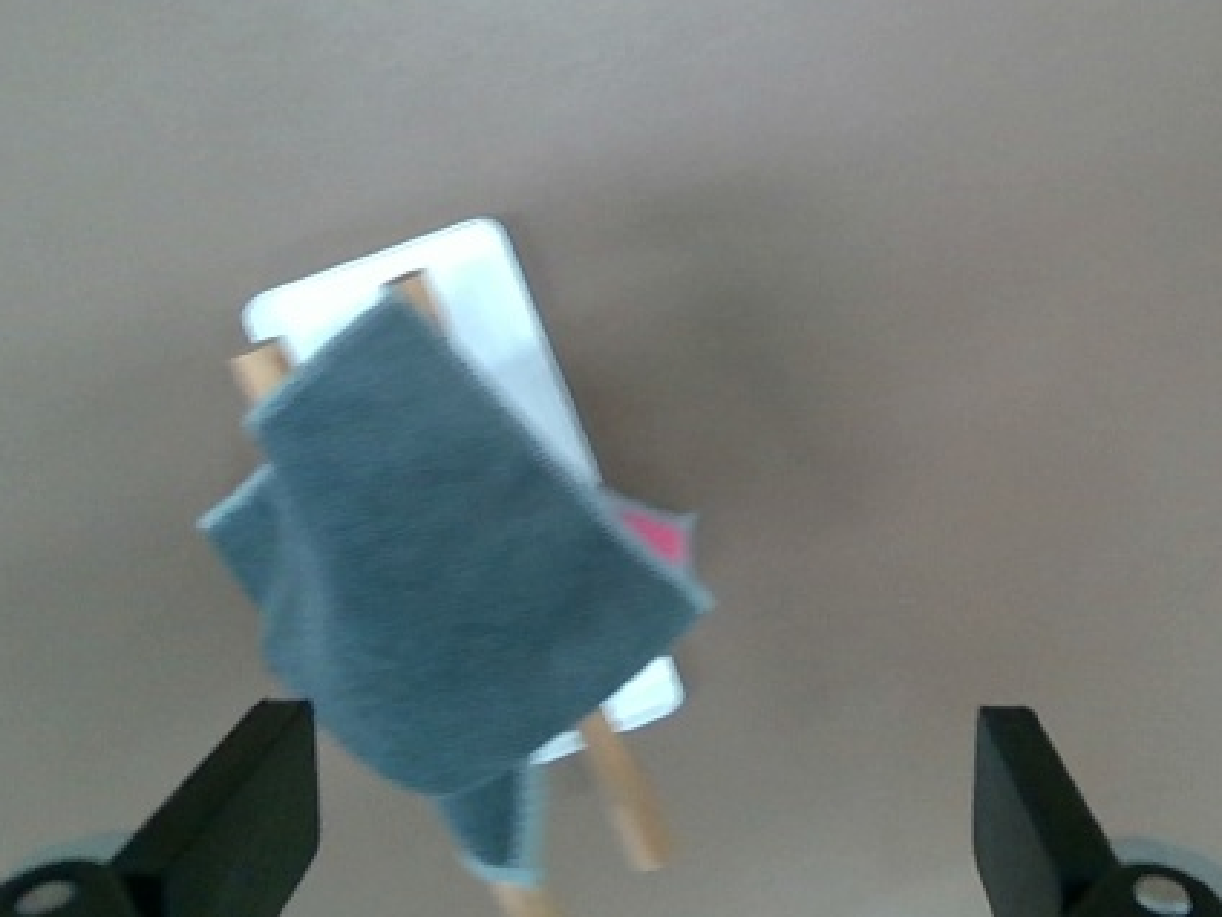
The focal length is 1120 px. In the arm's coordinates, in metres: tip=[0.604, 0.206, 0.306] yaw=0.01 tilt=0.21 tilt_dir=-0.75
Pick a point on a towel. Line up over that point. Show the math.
Towel: at (442, 569)
Going straight down, the gripper lands at: (580, 280)
Offset right in the picture ≈ -0.050 m
Offset up in the picture ≈ -0.060 m
Picture right, in the arm's axes = (cos(yaw), sin(yaw)) = (cos(0.01), sin(0.01)) = (1.000, 0.010)
Picture up, in the arm's axes = (-sin(yaw), cos(yaw)) = (-0.010, 1.000)
Move = offset right * picture right + offset up * picture up = -0.050 * (1.000, 0.010) + (-0.060) * (-0.010, 1.000) = (-0.049, -0.060) m
Goal = tip + move = (0.604, 0.206) + (-0.049, -0.060) = (0.555, 0.146) m
Length of the move = sqrt((-0.049)^2 + (-0.060)^2) = 0.077 m
Already lined up (within 0.02 m)? 0.077 >= 0.02, so no
